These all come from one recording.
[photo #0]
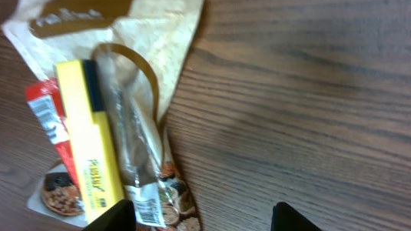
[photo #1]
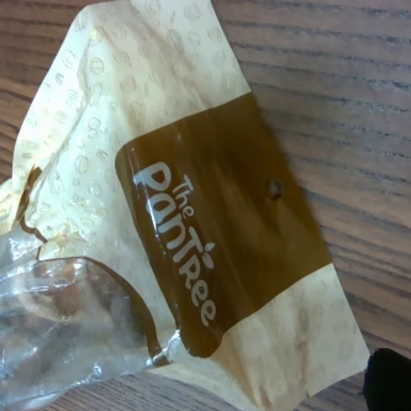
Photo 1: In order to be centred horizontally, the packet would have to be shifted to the right.
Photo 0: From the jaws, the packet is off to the left as seen in the photo.
